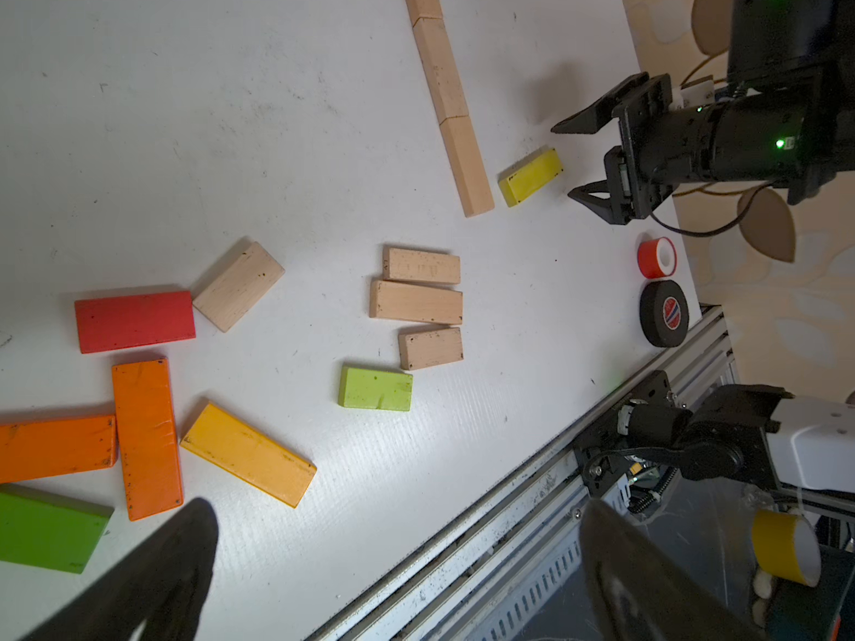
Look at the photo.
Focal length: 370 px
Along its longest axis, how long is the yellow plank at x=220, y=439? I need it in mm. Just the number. 87
